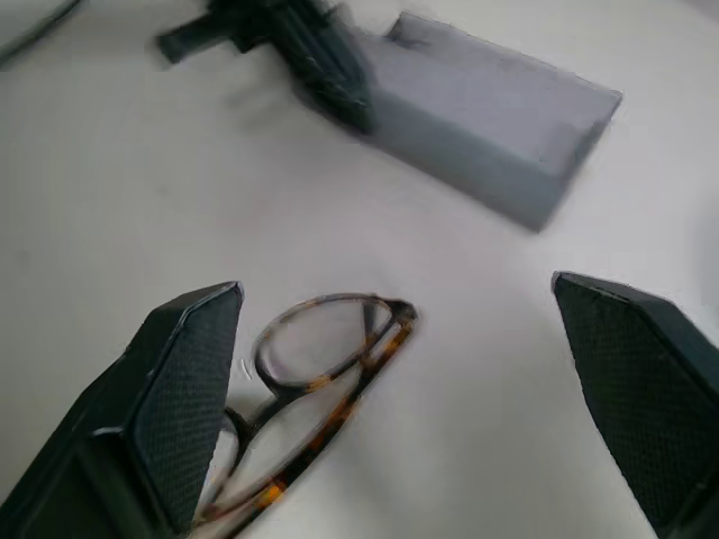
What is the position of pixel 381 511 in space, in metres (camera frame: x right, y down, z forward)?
(0.008, 0.077, 0.139)

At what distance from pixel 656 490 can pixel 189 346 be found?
0.076 m

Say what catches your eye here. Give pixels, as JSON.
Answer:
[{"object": "glasses", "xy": [305, 387]}]

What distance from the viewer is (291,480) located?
0.142m

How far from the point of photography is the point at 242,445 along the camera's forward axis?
0.147 m

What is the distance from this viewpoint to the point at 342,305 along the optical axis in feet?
0.598

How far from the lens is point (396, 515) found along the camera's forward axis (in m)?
0.138

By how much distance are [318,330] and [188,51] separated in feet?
0.482

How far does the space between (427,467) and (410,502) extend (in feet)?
0.041

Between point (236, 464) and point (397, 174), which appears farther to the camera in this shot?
point (397, 174)

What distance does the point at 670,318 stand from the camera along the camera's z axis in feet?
0.227

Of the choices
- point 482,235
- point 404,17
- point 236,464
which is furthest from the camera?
point 404,17

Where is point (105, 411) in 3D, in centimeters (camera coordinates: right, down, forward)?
(-3.3, 1.9, 5.7)

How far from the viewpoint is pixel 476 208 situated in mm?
224

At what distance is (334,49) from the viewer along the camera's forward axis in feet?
0.726

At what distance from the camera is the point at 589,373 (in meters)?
0.086

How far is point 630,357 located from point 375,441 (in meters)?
0.099

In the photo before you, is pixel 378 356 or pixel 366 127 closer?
pixel 378 356
